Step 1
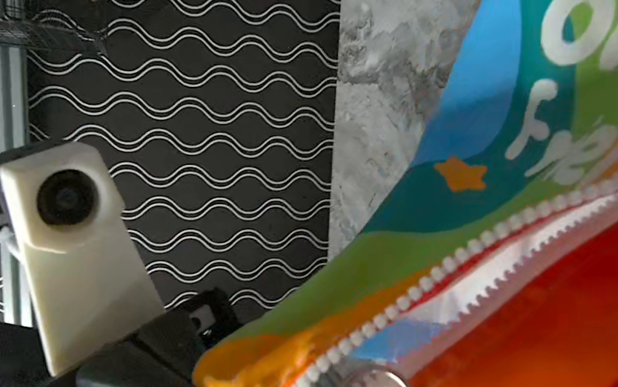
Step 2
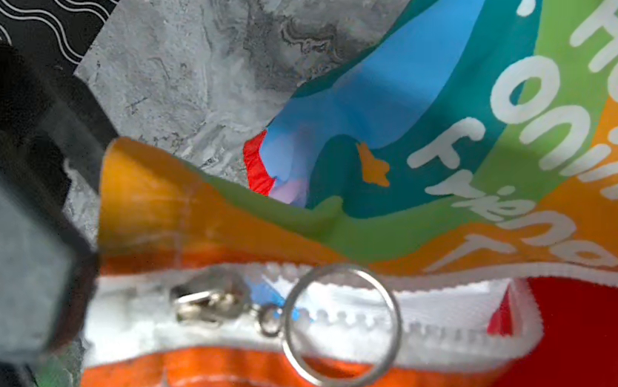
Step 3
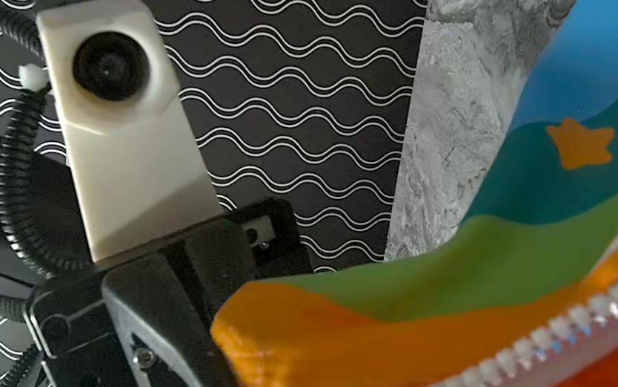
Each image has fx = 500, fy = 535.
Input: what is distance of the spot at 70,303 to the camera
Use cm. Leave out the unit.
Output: 16.0
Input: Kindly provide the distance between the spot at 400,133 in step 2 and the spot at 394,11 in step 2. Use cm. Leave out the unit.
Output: 16.9
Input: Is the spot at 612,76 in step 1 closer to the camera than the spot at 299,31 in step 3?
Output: Yes.
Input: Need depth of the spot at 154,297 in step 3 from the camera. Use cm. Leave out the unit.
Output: 14.4
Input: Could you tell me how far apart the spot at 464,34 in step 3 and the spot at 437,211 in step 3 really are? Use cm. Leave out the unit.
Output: 16.1
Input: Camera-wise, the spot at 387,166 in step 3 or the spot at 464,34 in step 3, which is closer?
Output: spot at 464,34 in step 3
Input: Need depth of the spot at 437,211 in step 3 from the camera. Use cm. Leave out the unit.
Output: 50.4
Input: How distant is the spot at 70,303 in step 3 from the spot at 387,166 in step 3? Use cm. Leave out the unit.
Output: 56.6
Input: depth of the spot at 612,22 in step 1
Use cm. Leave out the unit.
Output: 16.9
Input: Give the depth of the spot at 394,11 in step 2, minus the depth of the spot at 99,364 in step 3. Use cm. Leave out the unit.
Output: 17.6
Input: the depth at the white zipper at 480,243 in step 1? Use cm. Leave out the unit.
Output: 12.6
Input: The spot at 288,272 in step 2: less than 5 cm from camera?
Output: No.
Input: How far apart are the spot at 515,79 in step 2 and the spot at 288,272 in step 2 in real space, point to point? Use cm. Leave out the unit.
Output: 14.8
